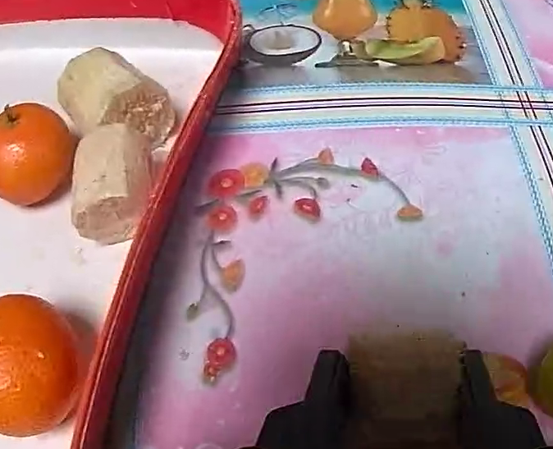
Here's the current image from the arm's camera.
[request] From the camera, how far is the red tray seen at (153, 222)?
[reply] 13.1 centimetres.
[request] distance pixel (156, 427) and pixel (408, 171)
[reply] 11.2 centimetres.
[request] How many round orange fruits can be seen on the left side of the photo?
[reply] Two
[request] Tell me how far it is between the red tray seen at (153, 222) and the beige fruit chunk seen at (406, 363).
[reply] 7.2 centimetres.
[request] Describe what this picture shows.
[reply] A black gripper holds a beige chunk over a pink floral tablecloth, beside a red-rimmed white tray holding round orange fruits and similar beige chunks.
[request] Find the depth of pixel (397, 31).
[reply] 20.9 centimetres.
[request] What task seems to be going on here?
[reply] Moving food pieces to or from a tray
